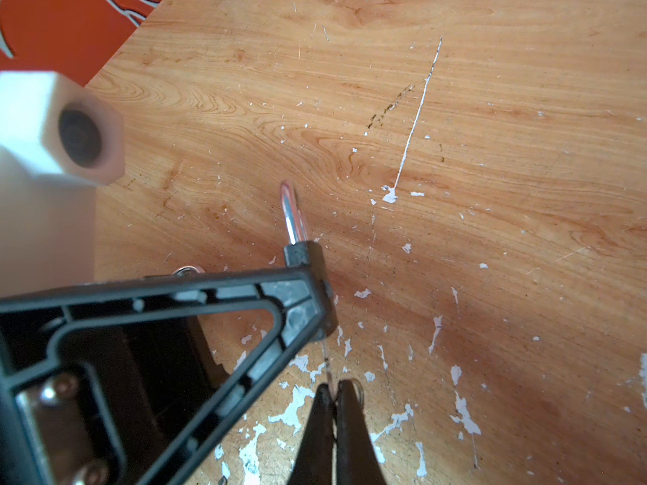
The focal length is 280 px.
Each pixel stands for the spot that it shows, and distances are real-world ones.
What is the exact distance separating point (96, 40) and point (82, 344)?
26.21 inches

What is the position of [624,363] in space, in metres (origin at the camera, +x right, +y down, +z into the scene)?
(0.159, 0.059, 0.143)

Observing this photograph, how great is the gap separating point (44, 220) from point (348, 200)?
0.179 meters

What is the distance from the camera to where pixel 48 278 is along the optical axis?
10.6 cm

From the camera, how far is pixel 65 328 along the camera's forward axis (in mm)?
72

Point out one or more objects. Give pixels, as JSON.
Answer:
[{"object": "key", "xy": [328, 362]}]

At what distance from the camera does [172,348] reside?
0.106 meters

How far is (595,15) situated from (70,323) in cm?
38.5

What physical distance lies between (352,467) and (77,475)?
6.4 centimetres

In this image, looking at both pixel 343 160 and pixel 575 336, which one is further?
pixel 343 160

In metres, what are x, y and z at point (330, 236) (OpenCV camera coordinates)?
(0.006, -0.005, 0.228)

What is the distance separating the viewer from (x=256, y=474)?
0.181 metres

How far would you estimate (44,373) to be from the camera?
0.231 feet

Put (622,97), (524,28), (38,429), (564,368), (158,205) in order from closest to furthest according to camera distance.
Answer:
(38,429) → (564,368) → (622,97) → (524,28) → (158,205)

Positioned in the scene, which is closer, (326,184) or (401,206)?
(401,206)

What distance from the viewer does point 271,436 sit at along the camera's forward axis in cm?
18.7

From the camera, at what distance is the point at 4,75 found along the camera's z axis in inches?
3.75

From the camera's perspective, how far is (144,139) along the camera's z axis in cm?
36.6
